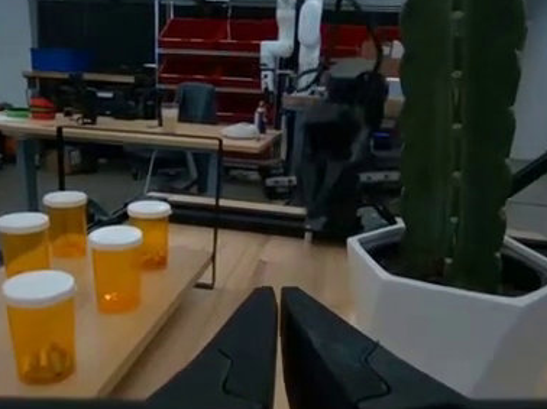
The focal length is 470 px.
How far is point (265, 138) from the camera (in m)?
2.369
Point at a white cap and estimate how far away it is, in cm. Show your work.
Location: (38, 289)
Edge pixels: (2, 289), (74, 289)
Size in pixels = 74 - 2 = 72 px
Physical size ~ 4.4 cm
Depth = focal length * physical size / size in pixels = 470 * 4.4 / 72 = 28.7 cm
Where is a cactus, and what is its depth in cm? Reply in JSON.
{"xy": [462, 19], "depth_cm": 25.9}
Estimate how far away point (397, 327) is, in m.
0.291
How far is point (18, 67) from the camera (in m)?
4.659
